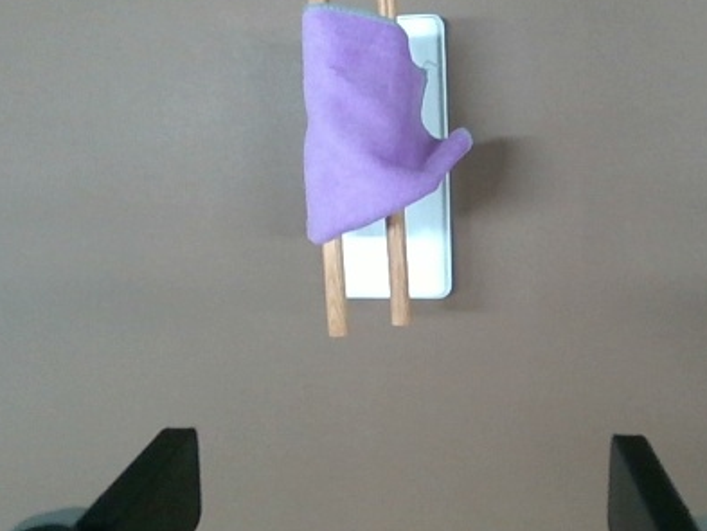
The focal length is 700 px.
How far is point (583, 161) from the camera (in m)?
0.582
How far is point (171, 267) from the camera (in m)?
0.644
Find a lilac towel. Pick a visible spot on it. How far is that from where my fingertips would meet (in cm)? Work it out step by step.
Where the fingertips would meet: pixel (406, 474), depth ≈ 16.4 cm
Lilac towel: pixel (375, 159), depth ≈ 45.5 cm
Forward = object depth - fingertip depth = 45.5 - 16.4 = 29.1 cm
Right of the fingertips ≈ -3.8 cm
Down from the fingertips ≈ -9.6 cm
Distance = √(forward² + right² + down²) = √(29.1² + (-3.8)² + (-9.6)²) = 30.9 cm
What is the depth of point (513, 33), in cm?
58.0
